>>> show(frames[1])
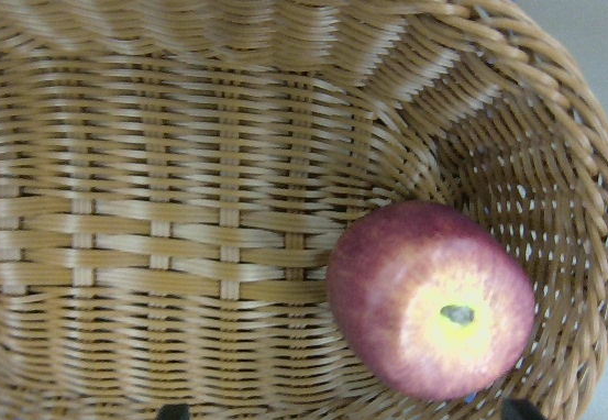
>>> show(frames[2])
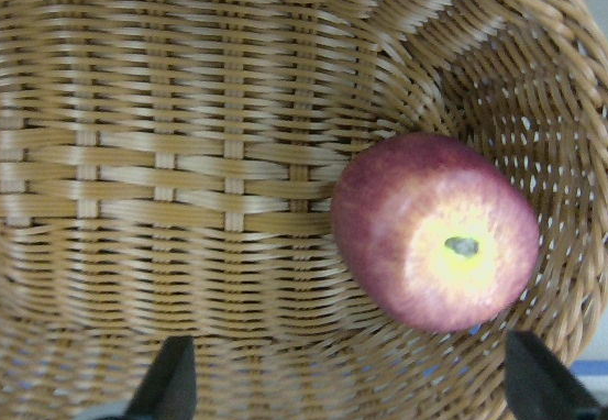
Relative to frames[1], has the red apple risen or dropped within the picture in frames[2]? risen
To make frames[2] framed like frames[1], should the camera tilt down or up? up
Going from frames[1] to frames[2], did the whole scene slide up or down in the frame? up
